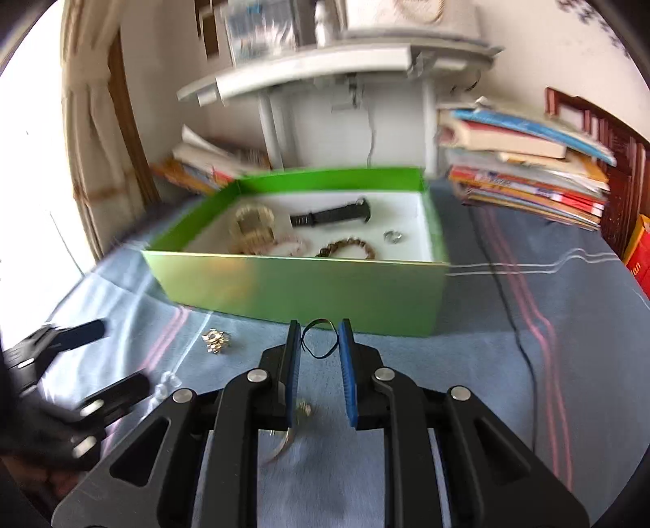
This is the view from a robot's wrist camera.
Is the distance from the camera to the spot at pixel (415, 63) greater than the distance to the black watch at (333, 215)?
No.
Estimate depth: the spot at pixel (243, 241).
About 31.7 centimeters from the camera.
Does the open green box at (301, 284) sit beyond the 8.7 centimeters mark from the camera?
Yes.
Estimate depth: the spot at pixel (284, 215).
Close to 35.2 centimeters.
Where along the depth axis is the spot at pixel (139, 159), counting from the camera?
Roughly 44.2 centimeters from the viewpoint.
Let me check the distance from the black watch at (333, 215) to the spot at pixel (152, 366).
About 27.4 centimeters.
